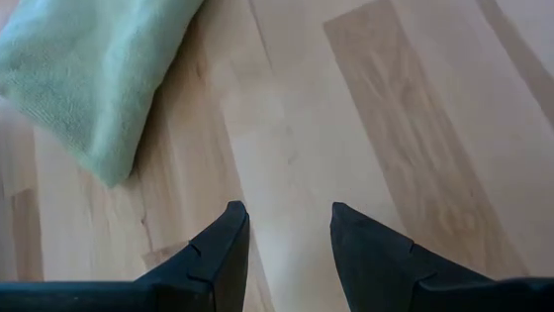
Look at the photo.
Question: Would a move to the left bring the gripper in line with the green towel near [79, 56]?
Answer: yes

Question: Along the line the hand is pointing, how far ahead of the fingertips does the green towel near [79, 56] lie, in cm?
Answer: That'd be 15.3 cm.

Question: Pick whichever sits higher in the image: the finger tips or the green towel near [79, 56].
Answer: The green towel near [79, 56] is higher in the image.

